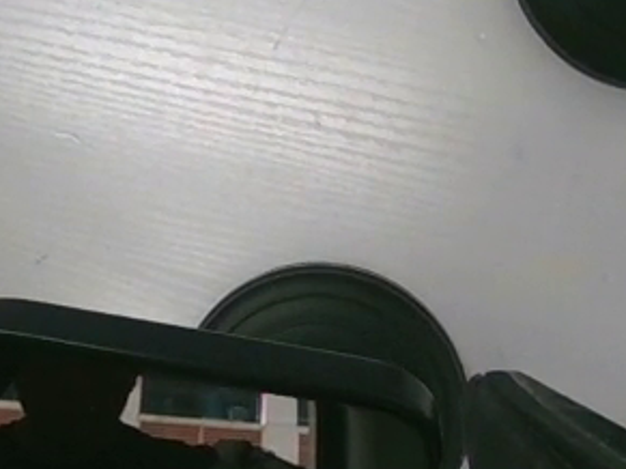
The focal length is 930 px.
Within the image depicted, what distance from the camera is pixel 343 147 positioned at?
0.36 metres

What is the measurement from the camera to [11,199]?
367mm

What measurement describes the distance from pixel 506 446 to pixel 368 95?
245 millimetres

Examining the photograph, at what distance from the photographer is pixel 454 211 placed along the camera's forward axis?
14.18 inches

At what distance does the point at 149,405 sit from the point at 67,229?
0.832 feet

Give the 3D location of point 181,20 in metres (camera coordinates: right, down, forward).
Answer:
(-0.052, -0.084, 0.362)

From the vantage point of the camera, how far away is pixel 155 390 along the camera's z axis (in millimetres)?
124

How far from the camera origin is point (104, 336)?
122 millimetres

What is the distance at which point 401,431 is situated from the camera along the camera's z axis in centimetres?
12.6

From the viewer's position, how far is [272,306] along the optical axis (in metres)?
0.35

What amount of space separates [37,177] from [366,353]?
14.8 cm

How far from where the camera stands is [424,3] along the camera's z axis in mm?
358

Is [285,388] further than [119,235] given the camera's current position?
No

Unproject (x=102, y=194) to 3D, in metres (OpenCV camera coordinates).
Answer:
(-0.085, -0.016, 0.365)

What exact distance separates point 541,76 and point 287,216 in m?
0.11

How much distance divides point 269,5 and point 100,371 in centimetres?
26.1

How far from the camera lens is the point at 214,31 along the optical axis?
36.1 cm

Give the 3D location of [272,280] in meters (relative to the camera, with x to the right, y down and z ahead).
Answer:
(-0.016, 0.018, 0.356)

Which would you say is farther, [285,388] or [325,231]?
[325,231]

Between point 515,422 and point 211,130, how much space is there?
25.4cm
